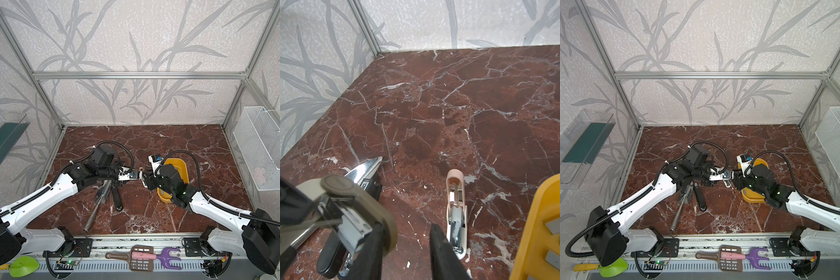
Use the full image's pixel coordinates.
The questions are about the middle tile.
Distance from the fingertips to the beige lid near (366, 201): 2.9 cm.
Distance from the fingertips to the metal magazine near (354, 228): 2.8 cm.
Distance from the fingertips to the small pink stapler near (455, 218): 16.3 cm.
